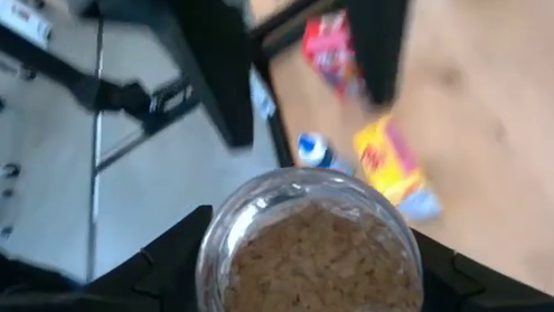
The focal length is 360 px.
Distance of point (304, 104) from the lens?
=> Roughly 55.9 centimeters.
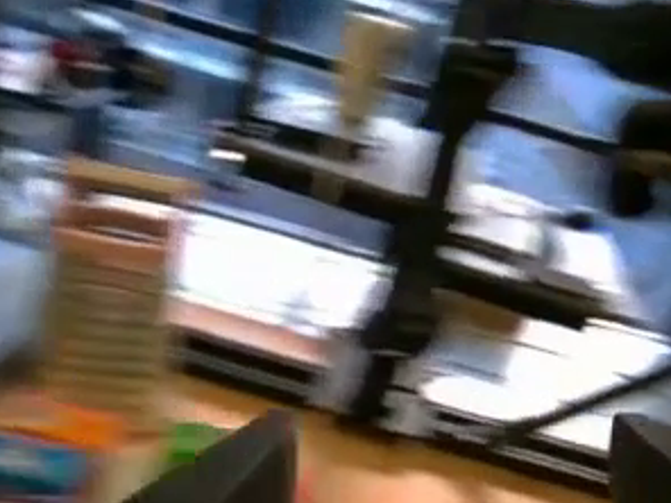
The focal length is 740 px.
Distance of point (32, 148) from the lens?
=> Roughly 318.6 centimeters.
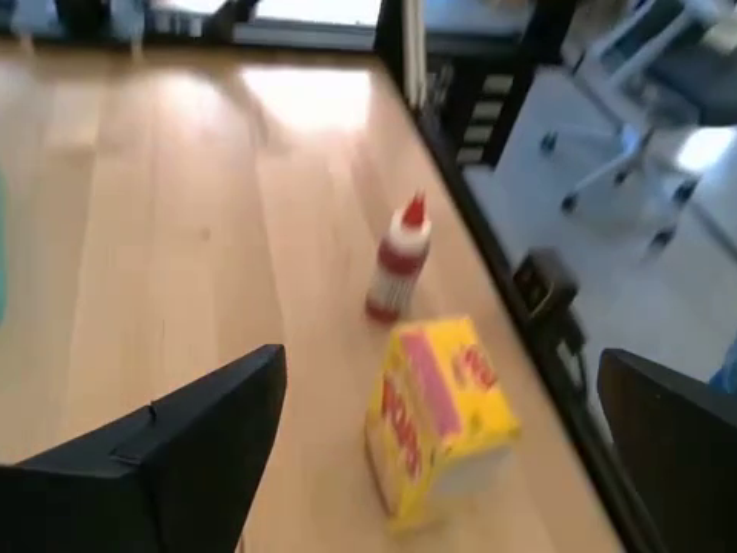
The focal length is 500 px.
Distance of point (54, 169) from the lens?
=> Roughly 44.7 centimeters.
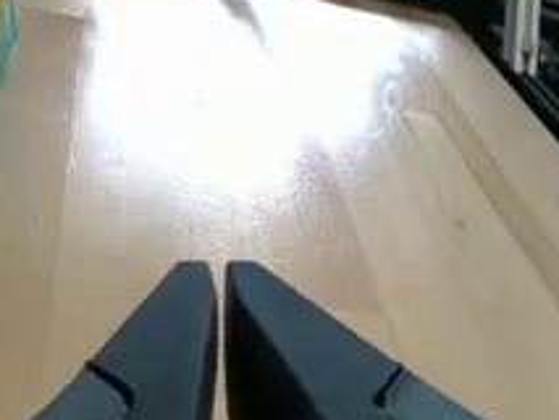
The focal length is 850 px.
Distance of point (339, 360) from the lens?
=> Roughly 7.9 centimeters.
